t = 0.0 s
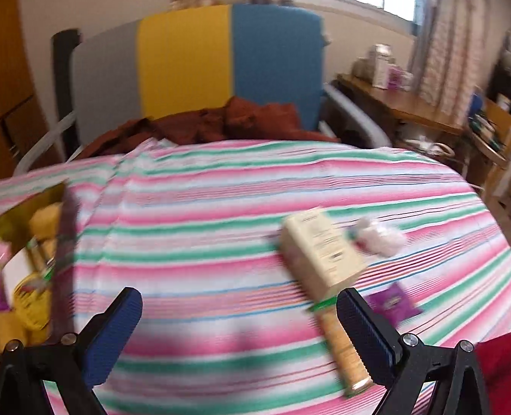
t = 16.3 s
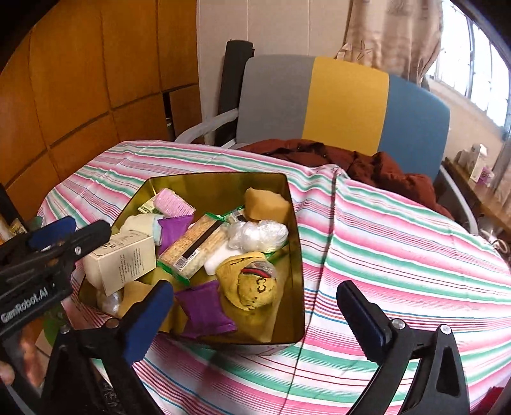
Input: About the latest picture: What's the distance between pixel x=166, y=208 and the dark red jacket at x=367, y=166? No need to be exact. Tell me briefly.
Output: Estimated: 71 cm.
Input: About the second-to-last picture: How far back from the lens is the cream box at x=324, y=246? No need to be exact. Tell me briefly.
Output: 23 cm.
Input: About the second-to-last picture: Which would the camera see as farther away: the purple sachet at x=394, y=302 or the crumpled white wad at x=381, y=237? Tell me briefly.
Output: That's the crumpled white wad.
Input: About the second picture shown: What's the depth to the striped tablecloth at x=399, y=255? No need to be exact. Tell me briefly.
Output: I'd say 28 cm.
